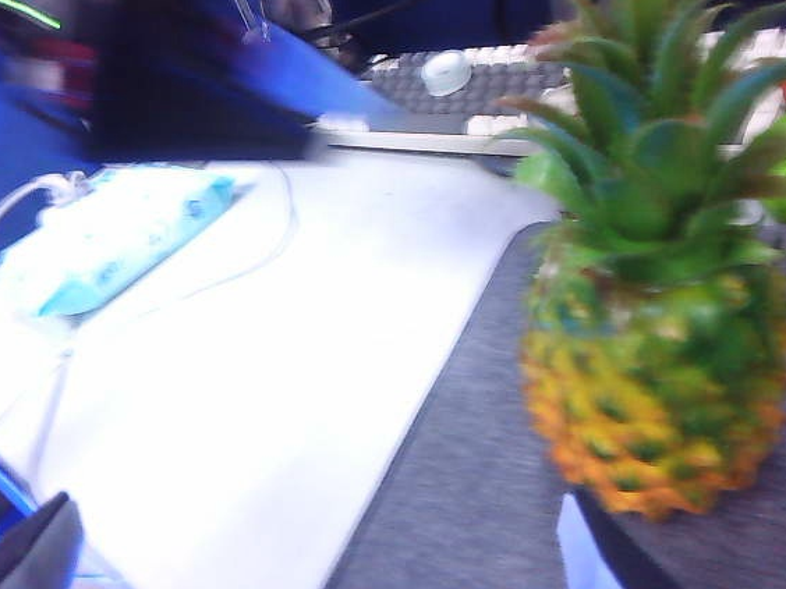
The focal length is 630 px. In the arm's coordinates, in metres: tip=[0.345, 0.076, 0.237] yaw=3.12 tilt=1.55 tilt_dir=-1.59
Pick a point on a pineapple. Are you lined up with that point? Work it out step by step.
Pineapple: at (658, 343)
Going straight down, the gripper lands: below the picture
Error right in the picture ≈ 0.078 m
Error up in the picture ≈ 0.101 m
Picture right, in the arm's axes = (cos(yaw), sin(yaw)) = (cos(3.12), sin(3.12)) = (-1.000, 0.022)
Picture up, in the arm's axes = (-sin(yaw), cos(yaw)) = (-0.022, -1.000)
Move = error right × picture right + error up × picture up = 0.078 × (-1.000, 0.022) + 0.101 × (-0.022, -1.000) = (-0.080, -0.099) m
Target = tip + move = (0.345, 0.076) + (-0.080, -0.099) = (0.265, -0.023) m
Length of the move = √((-0.080)² + (-0.099)²) = 0.127 m
Lined up (within 0.02 m)? 0.127 ≥ 0.02, so no
